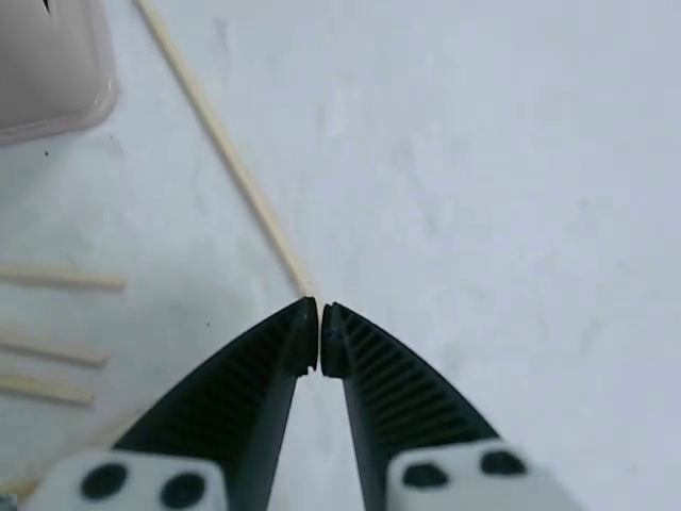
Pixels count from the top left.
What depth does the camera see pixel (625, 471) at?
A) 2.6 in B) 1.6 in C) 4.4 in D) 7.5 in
D) 7.5 in
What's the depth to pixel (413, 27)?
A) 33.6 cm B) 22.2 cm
B) 22.2 cm
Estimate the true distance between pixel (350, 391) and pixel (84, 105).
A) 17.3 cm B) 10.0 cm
A) 17.3 cm
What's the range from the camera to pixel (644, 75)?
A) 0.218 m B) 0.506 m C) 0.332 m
A) 0.218 m
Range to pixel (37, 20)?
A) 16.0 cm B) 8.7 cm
A) 16.0 cm
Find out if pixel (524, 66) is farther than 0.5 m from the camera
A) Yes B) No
B) No
